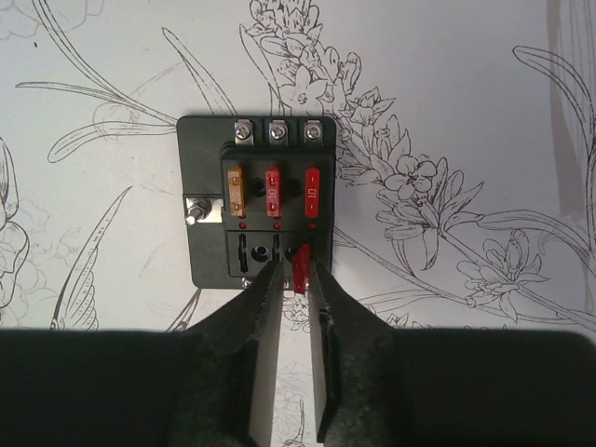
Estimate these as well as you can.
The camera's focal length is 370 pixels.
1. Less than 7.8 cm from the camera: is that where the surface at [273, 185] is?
no
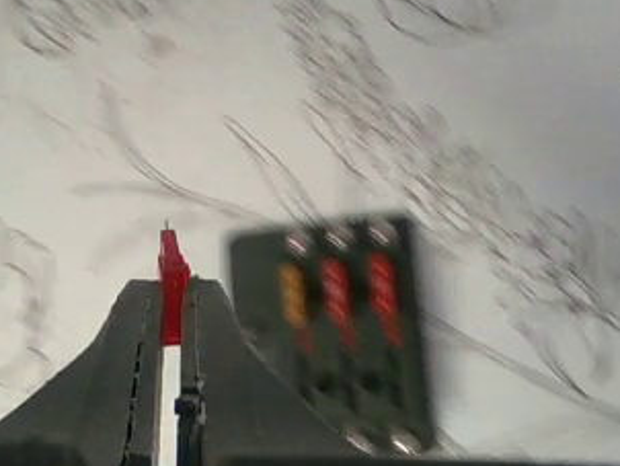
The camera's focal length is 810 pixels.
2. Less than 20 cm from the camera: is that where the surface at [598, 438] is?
no
